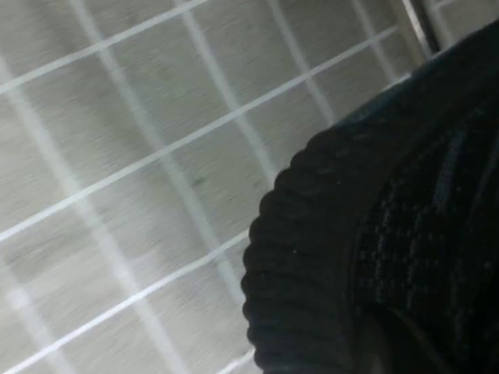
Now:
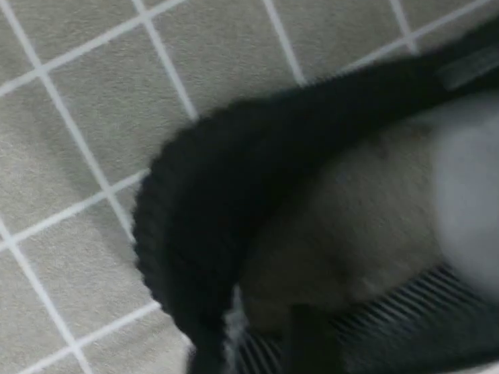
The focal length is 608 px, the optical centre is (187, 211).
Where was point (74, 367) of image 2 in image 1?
out of view
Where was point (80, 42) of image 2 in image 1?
out of view
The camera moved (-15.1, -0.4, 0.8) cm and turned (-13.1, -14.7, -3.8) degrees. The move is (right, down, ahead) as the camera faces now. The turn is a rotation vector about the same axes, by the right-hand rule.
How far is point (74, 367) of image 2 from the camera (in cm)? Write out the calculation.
Same point in image 1: out of view, so can't triangulate
Depth by eye ≈ 24.0 cm
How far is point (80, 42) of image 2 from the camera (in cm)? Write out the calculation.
Same point in image 1: out of view, so can't triangulate
Depth by eye ≈ 21.2 cm
